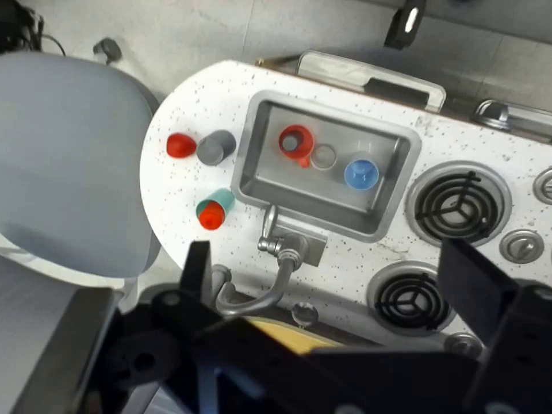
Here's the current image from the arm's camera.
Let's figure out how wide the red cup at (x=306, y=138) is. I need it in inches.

around 2.1 in

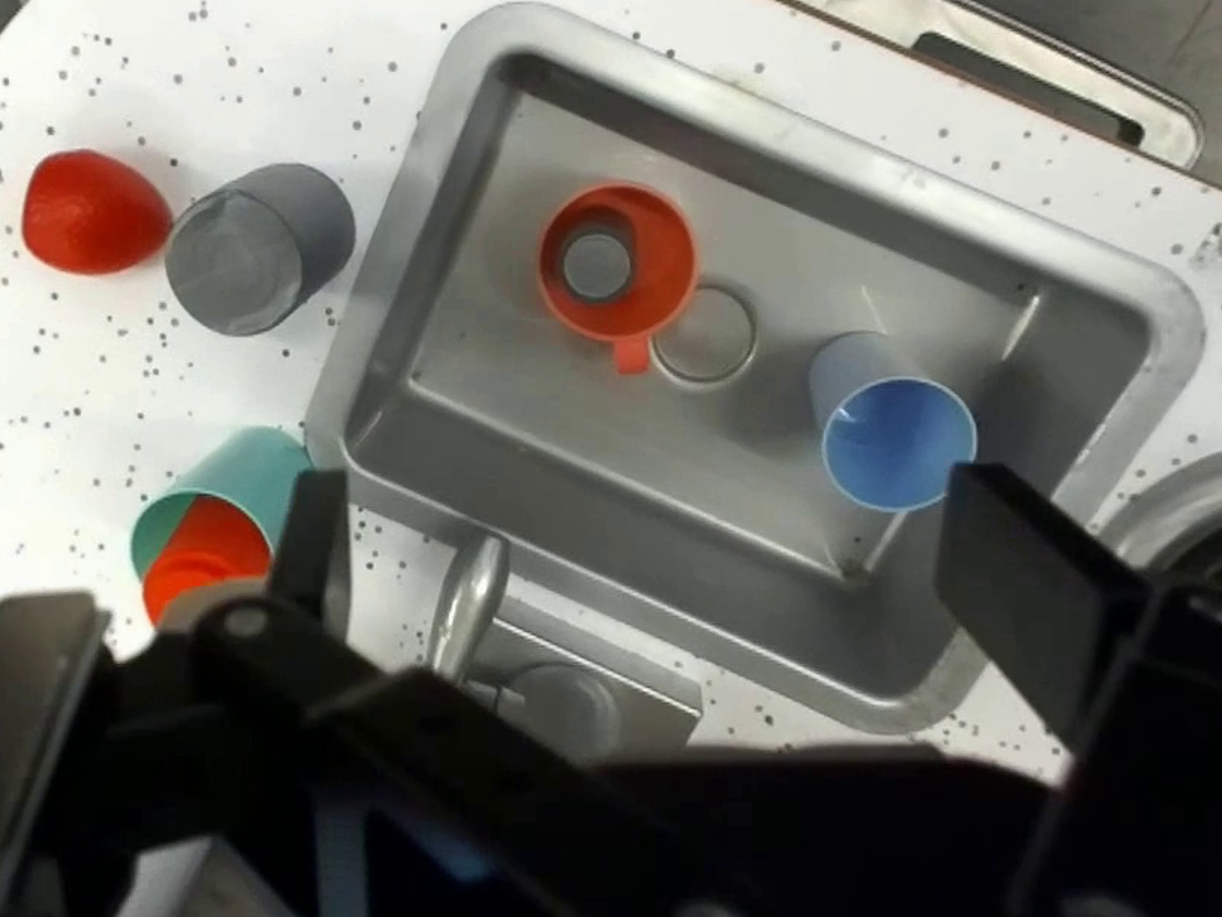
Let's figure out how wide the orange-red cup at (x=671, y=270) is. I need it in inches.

around 2.1 in

